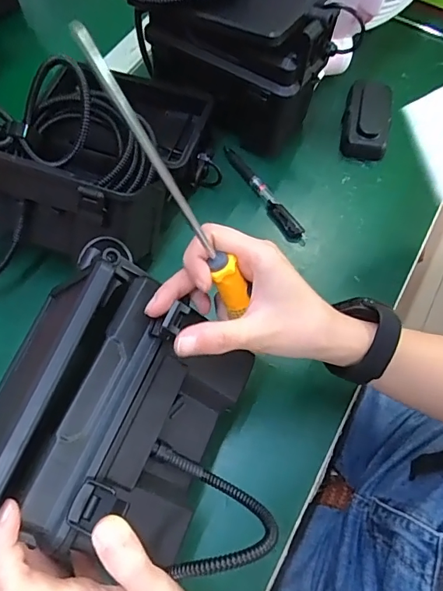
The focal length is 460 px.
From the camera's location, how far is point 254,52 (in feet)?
1.387

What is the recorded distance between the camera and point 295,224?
1.562 ft

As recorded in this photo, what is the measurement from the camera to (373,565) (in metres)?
0.434

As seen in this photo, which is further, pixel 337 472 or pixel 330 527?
pixel 337 472

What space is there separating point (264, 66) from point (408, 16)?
11.28 inches

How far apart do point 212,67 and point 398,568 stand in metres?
0.490

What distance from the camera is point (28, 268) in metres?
0.427

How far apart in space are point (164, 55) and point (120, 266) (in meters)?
0.283

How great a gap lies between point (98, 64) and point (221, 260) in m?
0.130

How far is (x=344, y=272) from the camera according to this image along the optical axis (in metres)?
0.481

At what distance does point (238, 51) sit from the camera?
16.83 inches

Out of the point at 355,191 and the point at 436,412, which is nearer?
the point at 436,412

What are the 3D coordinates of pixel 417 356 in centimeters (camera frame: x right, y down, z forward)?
(15.2, 4.8, 35.6)

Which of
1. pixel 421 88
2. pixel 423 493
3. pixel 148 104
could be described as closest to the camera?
pixel 423 493

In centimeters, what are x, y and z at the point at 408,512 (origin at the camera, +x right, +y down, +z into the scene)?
(17.0, 19.7, 41.9)

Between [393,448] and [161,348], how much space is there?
35.0 cm

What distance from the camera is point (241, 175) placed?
503mm

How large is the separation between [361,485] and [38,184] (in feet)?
1.483

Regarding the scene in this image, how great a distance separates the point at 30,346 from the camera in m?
0.329

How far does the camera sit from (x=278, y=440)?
16.15 inches

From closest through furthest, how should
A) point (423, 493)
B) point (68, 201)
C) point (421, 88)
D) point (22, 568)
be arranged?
point (22, 568) < point (68, 201) < point (423, 493) < point (421, 88)

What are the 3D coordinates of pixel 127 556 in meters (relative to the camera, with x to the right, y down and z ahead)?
(-0.047, 0.131, 0.230)

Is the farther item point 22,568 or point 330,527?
point 330,527
